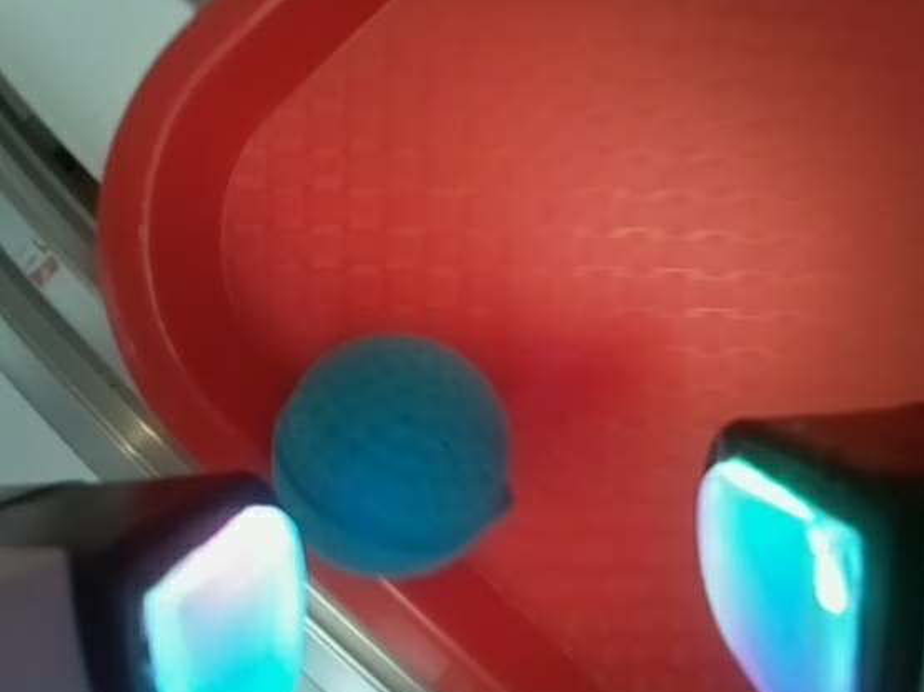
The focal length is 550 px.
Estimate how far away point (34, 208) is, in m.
0.109
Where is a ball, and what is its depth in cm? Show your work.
Location: (395, 456)
Endpoints: (391, 336), (391, 576)
Size in the image = 576 - 336 = 240 px
Physical size ≈ 3.6 cm
Distance = focal length × physical size / size in the image = 550 × 3.6 / 240 = 8.2 cm
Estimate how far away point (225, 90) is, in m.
0.100
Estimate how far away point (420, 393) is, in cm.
8.2
